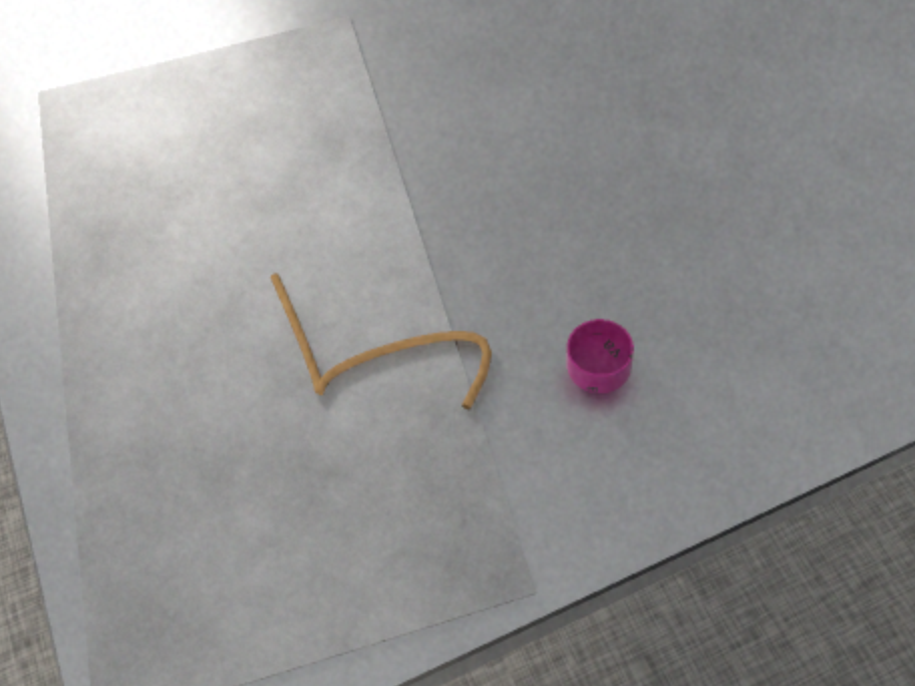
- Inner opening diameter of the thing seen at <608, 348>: 3.4 centimeters
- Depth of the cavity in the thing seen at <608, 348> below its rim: 1.5 centimeters
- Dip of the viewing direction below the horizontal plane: 58°
